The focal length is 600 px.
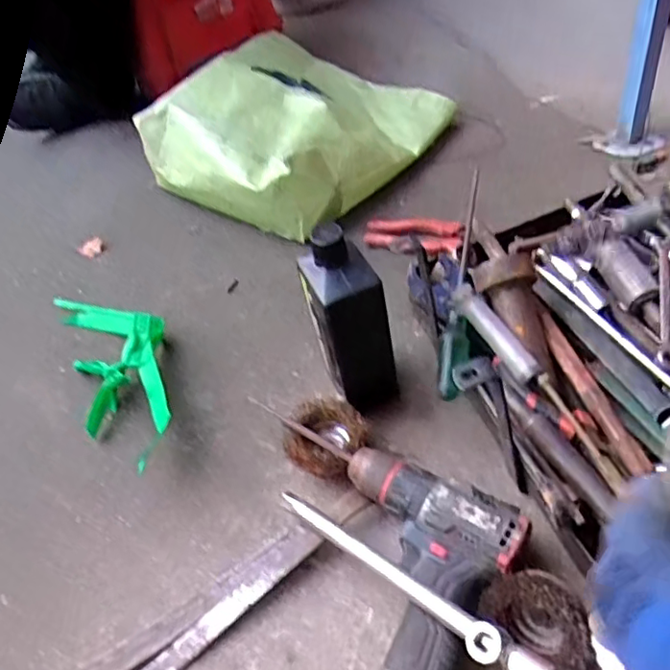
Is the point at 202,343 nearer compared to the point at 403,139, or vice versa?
the point at 202,343

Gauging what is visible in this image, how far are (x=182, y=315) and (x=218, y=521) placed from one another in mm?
270

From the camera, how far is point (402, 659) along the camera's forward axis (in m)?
0.396

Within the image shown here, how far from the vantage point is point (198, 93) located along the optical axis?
788 mm

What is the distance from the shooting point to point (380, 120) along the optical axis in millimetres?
842

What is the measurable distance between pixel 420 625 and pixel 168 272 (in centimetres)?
51.7

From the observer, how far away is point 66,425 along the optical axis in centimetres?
61.3

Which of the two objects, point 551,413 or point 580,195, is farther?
point 580,195

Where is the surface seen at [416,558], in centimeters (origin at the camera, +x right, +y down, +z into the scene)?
(6.1, 16.8, 45.3)

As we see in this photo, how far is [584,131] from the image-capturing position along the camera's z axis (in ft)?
2.598

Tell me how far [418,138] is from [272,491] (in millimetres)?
511

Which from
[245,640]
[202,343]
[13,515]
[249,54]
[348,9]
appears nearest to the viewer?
[245,640]

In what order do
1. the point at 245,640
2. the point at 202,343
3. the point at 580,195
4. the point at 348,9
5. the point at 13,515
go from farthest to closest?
the point at 348,9, the point at 580,195, the point at 202,343, the point at 13,515, the point at 245,640

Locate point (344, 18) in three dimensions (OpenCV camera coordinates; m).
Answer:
(0.016, -0.567, 1.079)

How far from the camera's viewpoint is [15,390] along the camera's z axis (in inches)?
25.85

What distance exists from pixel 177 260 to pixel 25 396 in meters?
0.240

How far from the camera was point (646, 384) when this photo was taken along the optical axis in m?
0.482

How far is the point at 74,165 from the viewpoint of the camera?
92.8cm

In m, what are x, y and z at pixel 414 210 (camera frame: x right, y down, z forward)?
(0.103, -0.162, 0.785)

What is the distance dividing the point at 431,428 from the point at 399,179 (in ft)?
1.274

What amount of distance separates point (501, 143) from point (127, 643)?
72.3 cm

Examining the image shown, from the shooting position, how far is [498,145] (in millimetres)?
817

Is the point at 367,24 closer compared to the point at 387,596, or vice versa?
the point at 387,596
